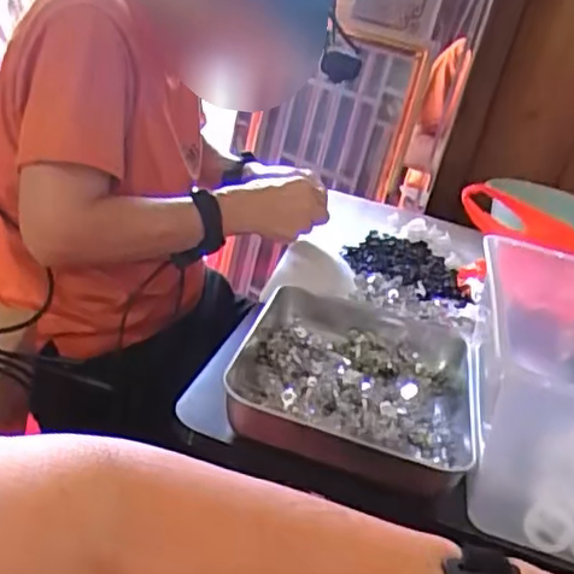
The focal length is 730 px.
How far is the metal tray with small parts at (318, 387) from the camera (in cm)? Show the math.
Opposite edges: (225, 374), (475, 443)
Actual size ≈ 23.2 cm
Apparent size = √((475 − 225)² + (443 − 374)²) = 259 px
Distance from the camera = focal length × actual size / apparent size = 730 × 23.2 / 259 = 65.4 cm
